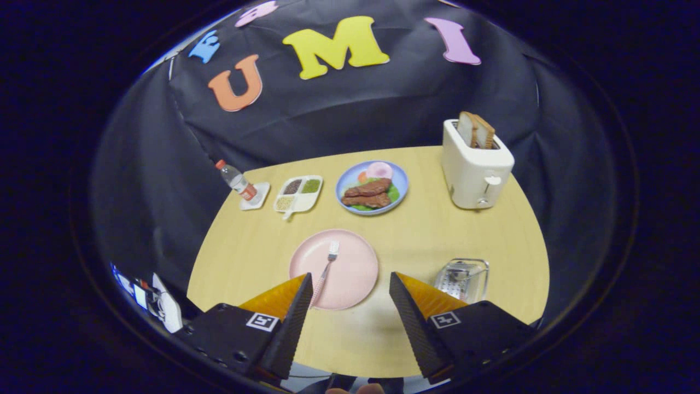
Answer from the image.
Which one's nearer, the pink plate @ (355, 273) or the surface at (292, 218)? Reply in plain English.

The closer one is the pink plate @ (355, 273).

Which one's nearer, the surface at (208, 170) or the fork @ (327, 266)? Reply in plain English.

The closer one is the fork @ (327, 266).

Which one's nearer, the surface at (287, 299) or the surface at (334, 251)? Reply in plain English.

The closer one is the surface at (287, 299).

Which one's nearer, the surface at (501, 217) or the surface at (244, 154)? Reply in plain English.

The closer one is the surface at (501, 217).

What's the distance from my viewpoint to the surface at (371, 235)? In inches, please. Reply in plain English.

The depth is 15.8 inches.

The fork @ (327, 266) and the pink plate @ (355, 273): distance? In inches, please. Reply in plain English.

About 2.5 inches, straight-line.

